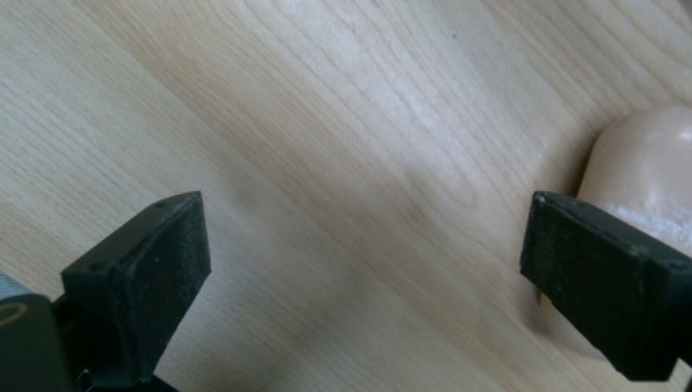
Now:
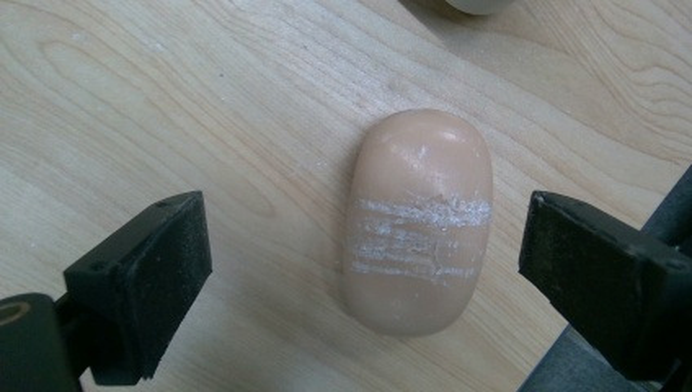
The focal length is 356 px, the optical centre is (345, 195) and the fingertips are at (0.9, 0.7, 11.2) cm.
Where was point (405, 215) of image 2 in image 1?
[662, 228]
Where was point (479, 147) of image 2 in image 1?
out of view
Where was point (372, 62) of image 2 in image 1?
[617, 45]
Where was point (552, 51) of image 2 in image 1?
out of view
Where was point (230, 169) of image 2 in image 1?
[440, 146]
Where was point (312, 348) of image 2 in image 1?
[479, 357]
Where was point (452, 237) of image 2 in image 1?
out of view
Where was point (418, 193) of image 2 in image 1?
[683, 205]
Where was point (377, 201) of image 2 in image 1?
[631, 209]
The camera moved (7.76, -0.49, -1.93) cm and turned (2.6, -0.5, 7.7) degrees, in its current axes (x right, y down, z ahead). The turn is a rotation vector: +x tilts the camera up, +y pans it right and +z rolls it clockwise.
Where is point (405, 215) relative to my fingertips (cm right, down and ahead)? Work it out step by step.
Match in image 1: (662, 228)
Lens distortion: small
With the camera's turn undone = (662, 228) rotated by (-2.6, 0.5, -7.7) degrees = (671, 201)
Disparity in x = 671 − 405 = 266 px
Pixels from centre = 671 − 345 = 326 px
Depth = (focal length × move right − pixels from centre × move ahead) / disparity = (356 × 7.76 − 326 × (-1.93)) / 266 = (2762.56 − (-629.18)) / 266 = 3391.74 / 266 = 12.8 cm
Right of the camera = (x − centre x) × depth / focal length = (405 − 345) × 12.8 / 356 = 2.2 cm
Down from the camera = (y − centre y) × depth / focal length = (215 − 195) × 12.8 / 356 = 0.7 cm
From the fingertips = (right, down, depth) − fingertips = (2.2, 0.7, 12.8) − (0.9, 0.7, 11.2) = (1.3, 0.0, 1.6) cm
If I closed now, would that point be between the fingertips? maybe
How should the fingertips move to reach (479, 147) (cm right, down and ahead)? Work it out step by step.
Match in image 1: out of view, so can't triangulate
Estimated depth ≈ 13.5 cm
Right of the camera = (x − centre x) × depth / focal length = (479 − 345) × 13.5 / 356 = 5.1 cm
Down from the camera = (y − centre y) × depth / focal length = (147 − 195) × 13.5 / 356 = -1.8 cm
From the fingertips = (right, down, depth) − fingertips = (5.1, -1.8, 13.5) − (0.9, 0.7, 11.2) = (4.2, -2.5, 2.3) cm
If I closed now, would that point be between the fingertips? no
